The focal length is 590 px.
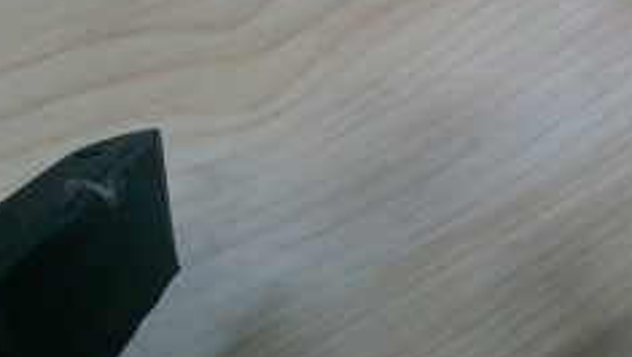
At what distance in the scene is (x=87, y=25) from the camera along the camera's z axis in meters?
0.15

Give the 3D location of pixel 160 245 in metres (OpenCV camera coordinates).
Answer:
(-0.021, 0.009, 0.085)

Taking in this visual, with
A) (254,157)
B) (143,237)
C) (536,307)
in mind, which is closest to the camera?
(143,237)

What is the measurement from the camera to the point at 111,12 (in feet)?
0.51

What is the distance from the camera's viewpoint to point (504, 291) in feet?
0.37

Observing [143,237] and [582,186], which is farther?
[582,186]

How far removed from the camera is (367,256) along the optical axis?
0.12 metres

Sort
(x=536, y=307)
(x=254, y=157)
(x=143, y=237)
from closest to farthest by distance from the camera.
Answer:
(x=143, y=237), (x=536, y=307), (x=254, y=157)

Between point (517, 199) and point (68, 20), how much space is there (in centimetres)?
12.0

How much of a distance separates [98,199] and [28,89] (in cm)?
9.0

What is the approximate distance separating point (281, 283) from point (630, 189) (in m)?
0.08

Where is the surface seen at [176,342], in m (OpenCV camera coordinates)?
(-0.026, 0.031, 0.118)

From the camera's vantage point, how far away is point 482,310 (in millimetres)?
113

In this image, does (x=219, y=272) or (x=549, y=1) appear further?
(x=549, y=1)

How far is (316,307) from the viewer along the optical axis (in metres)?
0.12

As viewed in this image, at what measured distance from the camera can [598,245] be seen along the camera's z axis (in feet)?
0.38

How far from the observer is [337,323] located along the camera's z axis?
4.54 inches

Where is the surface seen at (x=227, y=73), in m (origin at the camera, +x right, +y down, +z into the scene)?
(-0.021, -0.026, 0.144)

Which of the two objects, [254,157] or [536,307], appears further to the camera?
[254,157]

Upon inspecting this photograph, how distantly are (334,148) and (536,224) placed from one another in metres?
0.05

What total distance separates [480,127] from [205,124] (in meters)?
0.06

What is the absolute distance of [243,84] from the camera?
142 millimetres
